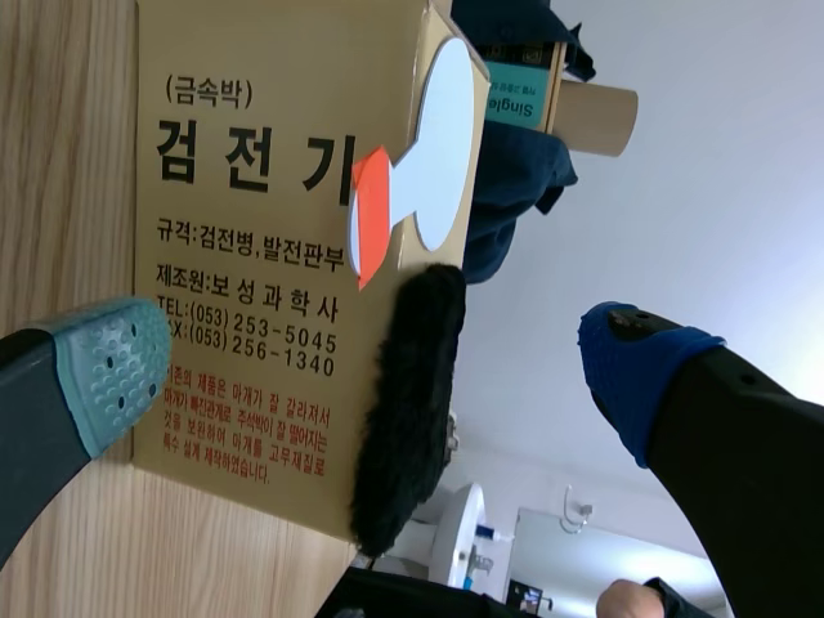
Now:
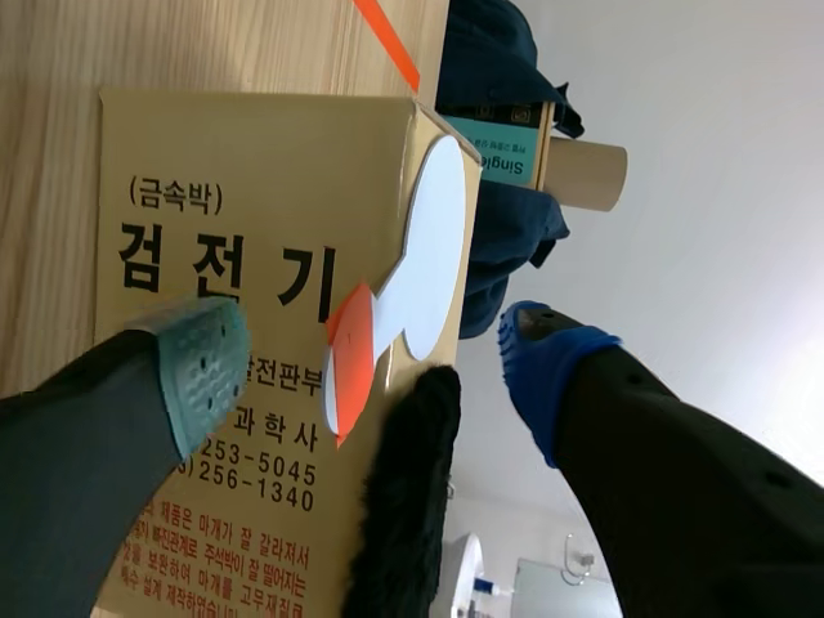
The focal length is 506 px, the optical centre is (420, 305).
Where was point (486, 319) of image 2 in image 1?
[492, 265]
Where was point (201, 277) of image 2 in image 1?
[233, 167]
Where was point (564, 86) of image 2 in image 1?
[577, 28]
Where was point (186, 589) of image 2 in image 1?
[221, 450]
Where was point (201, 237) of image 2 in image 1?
[232, 130]
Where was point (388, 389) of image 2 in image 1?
[400, 266]
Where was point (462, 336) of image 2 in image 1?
[469, 280]
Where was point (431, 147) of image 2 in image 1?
[442, 45]
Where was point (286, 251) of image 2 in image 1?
[310, 140]
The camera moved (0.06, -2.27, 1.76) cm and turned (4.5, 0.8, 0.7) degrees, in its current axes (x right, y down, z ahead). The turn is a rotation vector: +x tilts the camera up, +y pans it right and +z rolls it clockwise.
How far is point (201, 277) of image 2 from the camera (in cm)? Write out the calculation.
Match in image 1: (233, 167)
Lens distortion: small
With the camera's turn undone = (233, 167) rotated by (-4.5, -0.8, -0.7) degrees = (227, 211)
Shift in y = 211 - 277 = -66 px
Pixels from centre = 211 - 305 = -94 px
Depth = (focal length * move down - pixels from centre * move ahead) / shift = (506 * (-2.27) - (-94) * 1.76) / (-66) = (-1148.62 - (-165.44)) / (-66) = -983.18 / (-66) = 14.9 cm
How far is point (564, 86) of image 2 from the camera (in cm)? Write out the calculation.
Match in image 1: (577, 28)
Lens distortion: small
With the camera's turn undone = (577, 28) rotated by (-4.5, -0.8, -0.7) degrees = (560, 77)
Shift in y = 77 - 86 = -9 px, too small to triangulate
Estimated depth: about 61.4 cm
